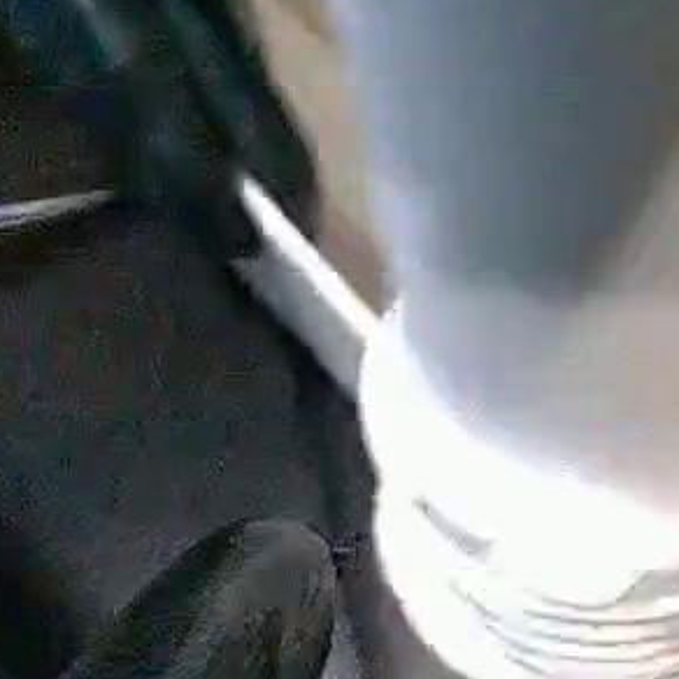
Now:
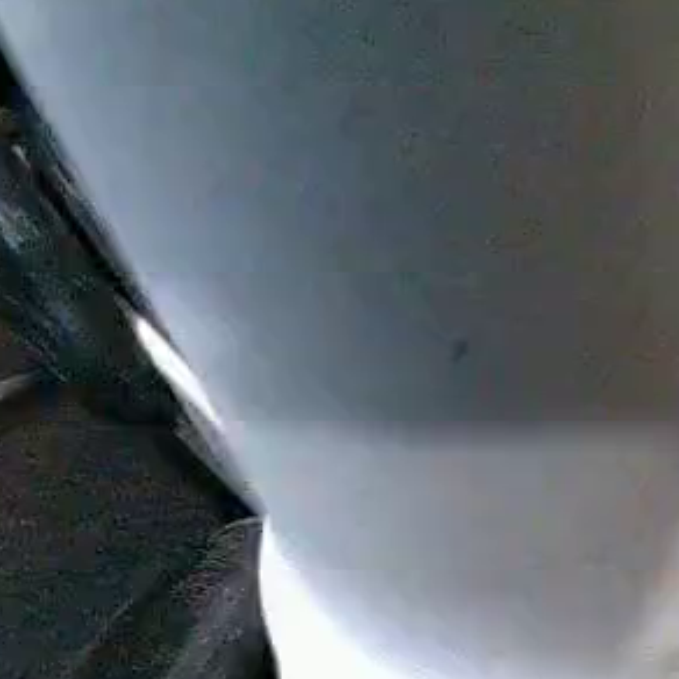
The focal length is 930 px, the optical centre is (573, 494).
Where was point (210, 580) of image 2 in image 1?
on the gripper
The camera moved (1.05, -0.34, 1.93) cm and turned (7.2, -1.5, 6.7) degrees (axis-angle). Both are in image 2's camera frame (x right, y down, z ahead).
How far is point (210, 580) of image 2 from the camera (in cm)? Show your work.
Same point in image 1: it moves with the camera, so can't triangulate
Depth ≈ 8.2 cm
